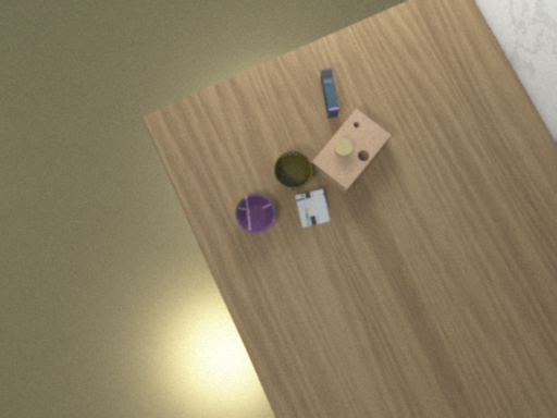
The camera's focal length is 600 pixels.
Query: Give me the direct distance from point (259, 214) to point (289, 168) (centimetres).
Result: 11
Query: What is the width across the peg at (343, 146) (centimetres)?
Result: 4
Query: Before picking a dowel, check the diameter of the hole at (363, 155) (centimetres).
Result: 2
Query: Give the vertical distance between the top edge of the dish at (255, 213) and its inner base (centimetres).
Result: 3
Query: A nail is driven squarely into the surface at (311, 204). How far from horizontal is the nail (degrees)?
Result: 75
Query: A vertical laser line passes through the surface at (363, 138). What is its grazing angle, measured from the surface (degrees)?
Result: 90
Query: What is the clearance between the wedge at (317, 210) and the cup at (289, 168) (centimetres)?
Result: 1
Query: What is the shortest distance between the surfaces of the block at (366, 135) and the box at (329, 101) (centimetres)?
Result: 2
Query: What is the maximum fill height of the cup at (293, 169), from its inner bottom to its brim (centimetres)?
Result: 5
